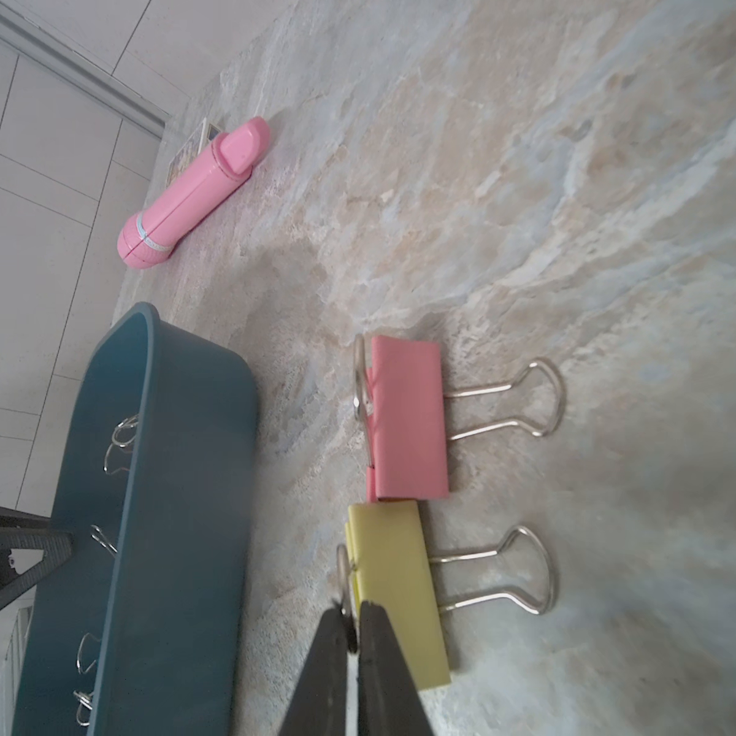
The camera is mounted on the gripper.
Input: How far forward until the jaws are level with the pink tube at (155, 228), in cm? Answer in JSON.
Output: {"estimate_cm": 33}
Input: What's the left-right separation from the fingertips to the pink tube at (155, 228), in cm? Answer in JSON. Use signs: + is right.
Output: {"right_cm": -18}
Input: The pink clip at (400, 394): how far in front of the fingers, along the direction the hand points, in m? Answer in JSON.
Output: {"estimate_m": 0.06}
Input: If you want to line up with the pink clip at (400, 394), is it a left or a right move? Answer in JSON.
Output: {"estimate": "right"}
